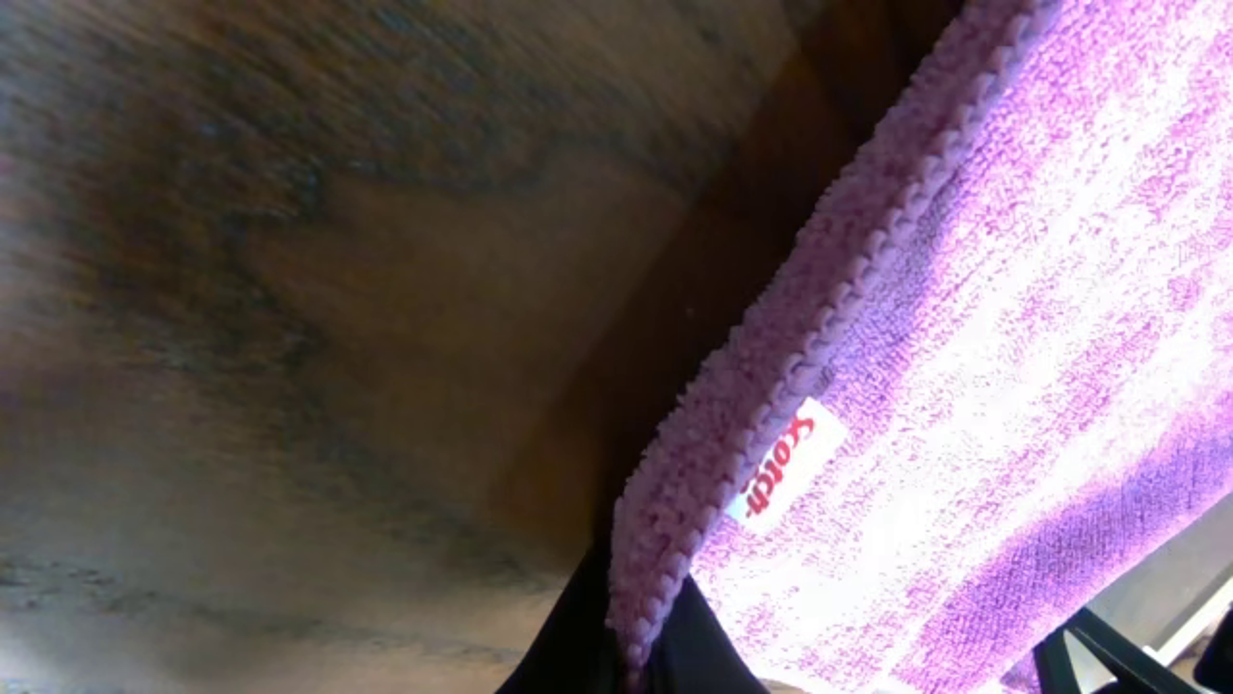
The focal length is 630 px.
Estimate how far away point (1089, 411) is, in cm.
14.7
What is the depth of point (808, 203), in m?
0.08
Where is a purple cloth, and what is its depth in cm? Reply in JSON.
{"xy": [991, 317], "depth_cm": 11.0}
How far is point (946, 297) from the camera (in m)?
0.10
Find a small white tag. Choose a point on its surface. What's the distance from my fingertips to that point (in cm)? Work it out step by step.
Where the fingertips would meet: at (615, 570), depth ~ 9.5 cm
Small white tag: at (815, 432), depth ~ 10.2 cm
Ahead = object depth - fingertip depth = 10.2 - 9.5 = 0.7 cm
Right of the fingertips ~ 3.3 cm
Down from the fingertips ~ -2.0 cm
Distance = sqrt(ahead**2 + right**2 + down**2) = sqrt(0.7**2 + 3.3**2 + (-2.0)**2) = 3.9 cm
